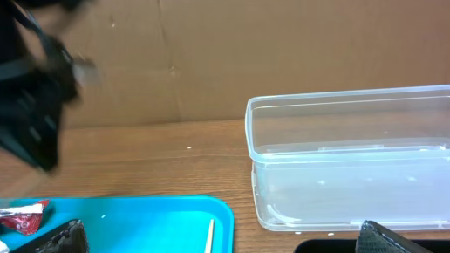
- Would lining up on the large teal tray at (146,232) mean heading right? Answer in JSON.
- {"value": false}
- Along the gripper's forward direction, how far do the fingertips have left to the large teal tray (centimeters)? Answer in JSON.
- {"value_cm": 19.5}
